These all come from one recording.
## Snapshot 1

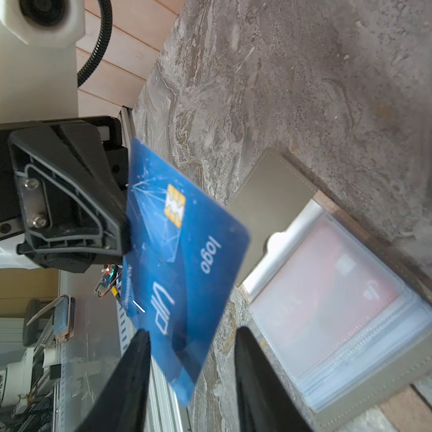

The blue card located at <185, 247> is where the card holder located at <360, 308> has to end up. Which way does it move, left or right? left
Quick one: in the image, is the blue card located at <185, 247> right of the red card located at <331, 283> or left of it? left
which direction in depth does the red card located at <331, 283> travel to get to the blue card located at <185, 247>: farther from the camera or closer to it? closer
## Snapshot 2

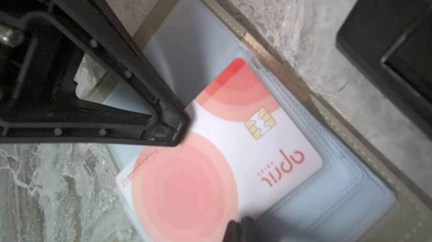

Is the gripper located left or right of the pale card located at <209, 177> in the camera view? right
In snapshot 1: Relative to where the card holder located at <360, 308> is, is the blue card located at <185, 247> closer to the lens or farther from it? closer
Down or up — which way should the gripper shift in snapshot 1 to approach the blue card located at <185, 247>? up
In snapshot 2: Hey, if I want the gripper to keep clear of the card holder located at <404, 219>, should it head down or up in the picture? down
